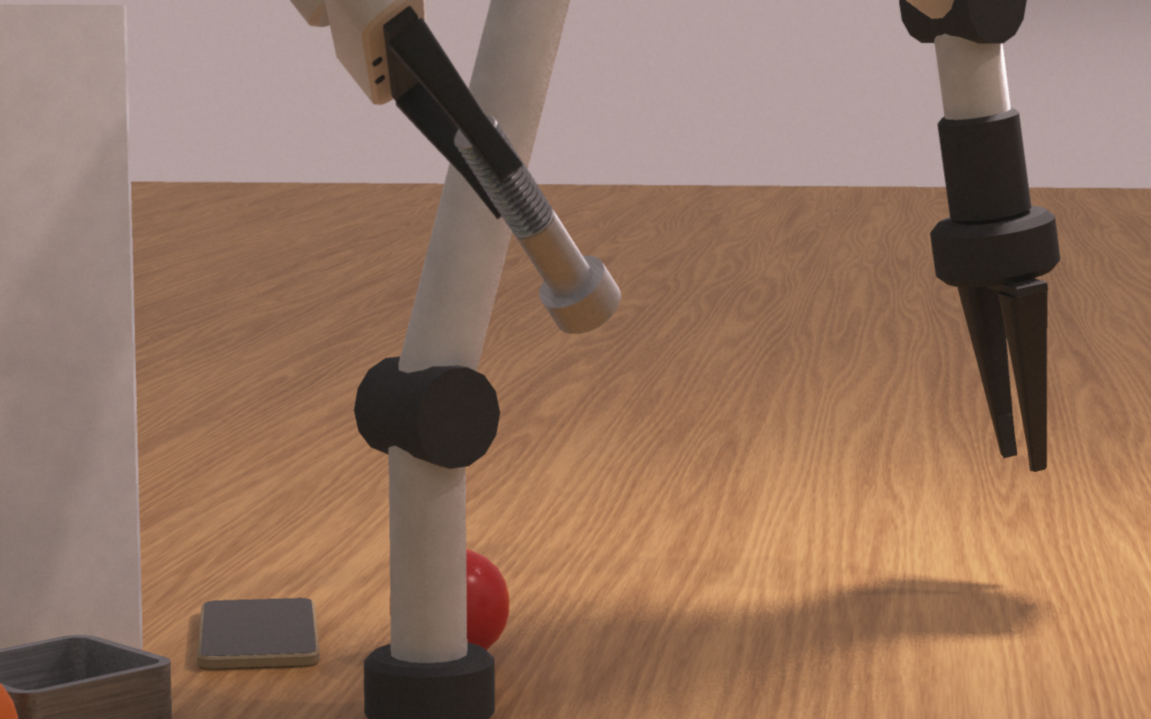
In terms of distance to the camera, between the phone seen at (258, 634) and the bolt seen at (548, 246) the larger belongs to the phone.
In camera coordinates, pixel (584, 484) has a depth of 201 cm.
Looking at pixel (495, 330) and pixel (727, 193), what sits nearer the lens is pixel (495, 330).
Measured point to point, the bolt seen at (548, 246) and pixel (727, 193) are 437 cm apart.
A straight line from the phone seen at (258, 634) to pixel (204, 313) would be 175 cm long.
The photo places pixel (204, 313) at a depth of 320 cm.
